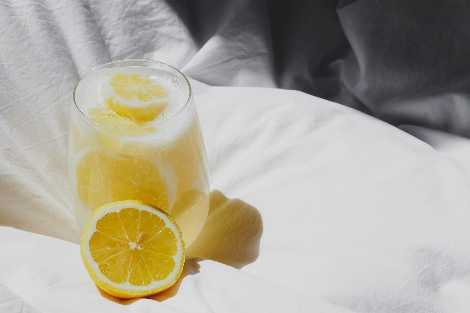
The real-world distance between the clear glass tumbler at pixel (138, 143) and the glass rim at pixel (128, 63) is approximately 0.082m.
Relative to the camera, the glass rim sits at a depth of 0.637m.
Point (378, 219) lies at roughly 0.597m from the camera.
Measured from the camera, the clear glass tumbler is 0.574m away.
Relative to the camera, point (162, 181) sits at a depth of 0.589m.
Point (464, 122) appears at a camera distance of 0.676m.
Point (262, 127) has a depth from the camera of 0.673m.
